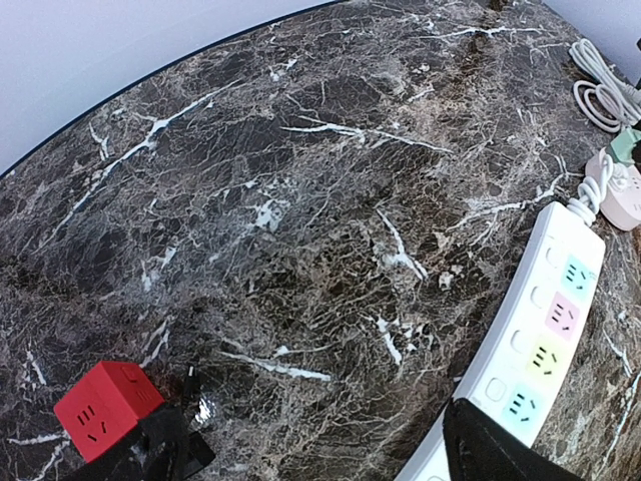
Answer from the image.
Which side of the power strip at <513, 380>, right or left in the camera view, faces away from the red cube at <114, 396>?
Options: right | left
right
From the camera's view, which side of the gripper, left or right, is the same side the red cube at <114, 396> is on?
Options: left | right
left
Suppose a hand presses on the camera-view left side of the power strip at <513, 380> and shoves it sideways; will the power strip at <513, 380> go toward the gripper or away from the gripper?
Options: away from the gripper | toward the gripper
away from the gripper
